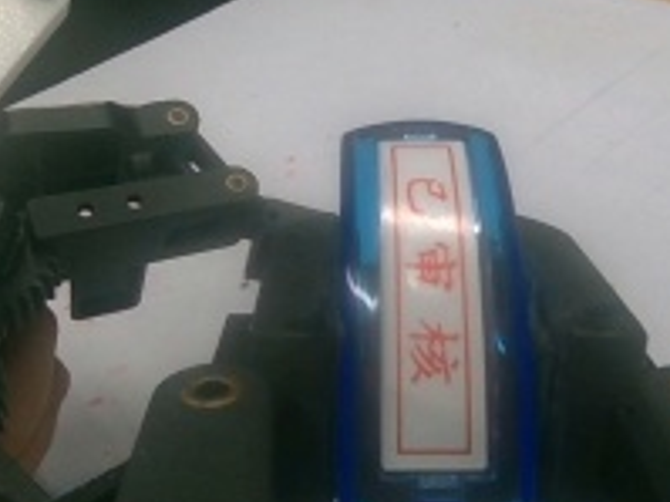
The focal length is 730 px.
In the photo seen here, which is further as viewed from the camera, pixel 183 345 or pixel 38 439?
pixel 183 345

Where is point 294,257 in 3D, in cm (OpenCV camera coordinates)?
(-0.5, 0.1, 9.2)

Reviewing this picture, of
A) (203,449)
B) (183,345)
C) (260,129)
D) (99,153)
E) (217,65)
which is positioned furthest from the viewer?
(217,65)

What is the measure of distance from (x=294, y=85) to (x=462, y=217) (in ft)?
1.07

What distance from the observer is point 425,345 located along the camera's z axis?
8.3cm

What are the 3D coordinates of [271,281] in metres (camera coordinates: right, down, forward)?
(-0.007, 0.004, 0.087)

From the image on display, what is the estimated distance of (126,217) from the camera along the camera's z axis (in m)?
0.15

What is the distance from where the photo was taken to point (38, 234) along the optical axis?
0.472 feet

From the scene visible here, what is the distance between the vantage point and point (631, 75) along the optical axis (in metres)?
0.35

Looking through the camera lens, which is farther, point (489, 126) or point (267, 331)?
point (489, 126)

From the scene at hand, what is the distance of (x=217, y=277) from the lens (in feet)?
0.96

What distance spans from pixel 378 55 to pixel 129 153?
0.887 feet

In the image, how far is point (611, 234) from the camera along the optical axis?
27.4cm

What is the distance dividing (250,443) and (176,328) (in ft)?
0.72

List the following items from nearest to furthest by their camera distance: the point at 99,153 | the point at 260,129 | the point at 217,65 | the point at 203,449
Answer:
the point at 203,449 → the point at 99,153 → the point at 260,129 → the point at 217,65

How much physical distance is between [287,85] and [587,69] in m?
0.16

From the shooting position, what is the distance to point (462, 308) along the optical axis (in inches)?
3.31

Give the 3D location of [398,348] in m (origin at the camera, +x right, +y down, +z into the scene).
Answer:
(0.007, 0.011, 0.083)

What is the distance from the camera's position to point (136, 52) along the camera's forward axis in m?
0.47

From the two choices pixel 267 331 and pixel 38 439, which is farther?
pixel 38 439

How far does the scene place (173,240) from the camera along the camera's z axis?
159 mm

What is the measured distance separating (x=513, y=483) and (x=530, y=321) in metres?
0.02

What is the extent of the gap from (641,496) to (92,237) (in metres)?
0.12
